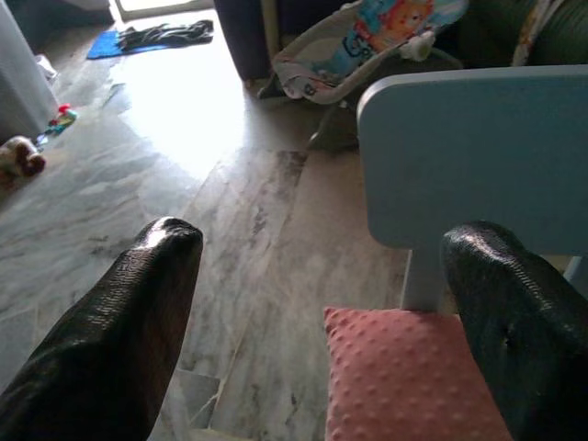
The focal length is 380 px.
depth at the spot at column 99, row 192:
119 cm
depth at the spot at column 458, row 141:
32 cm
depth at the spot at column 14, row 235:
109 cm
